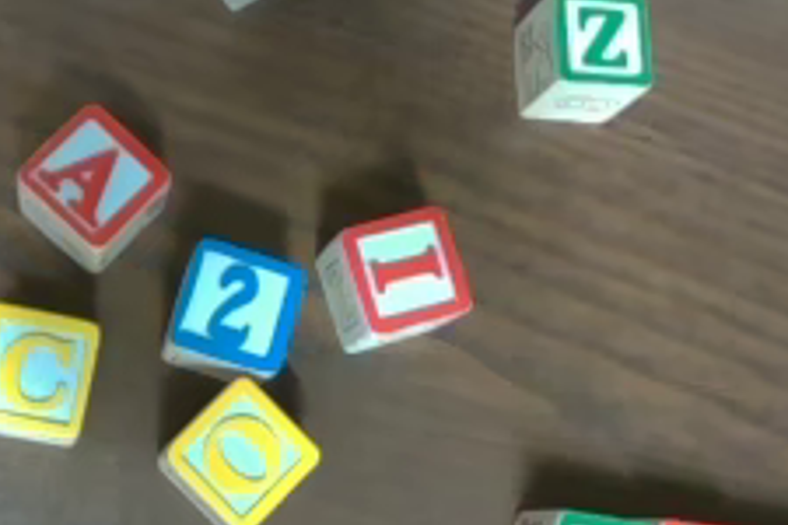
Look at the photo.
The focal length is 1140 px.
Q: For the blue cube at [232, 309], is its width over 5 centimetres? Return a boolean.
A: False
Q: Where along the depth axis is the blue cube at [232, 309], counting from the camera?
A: 11.6 inches.
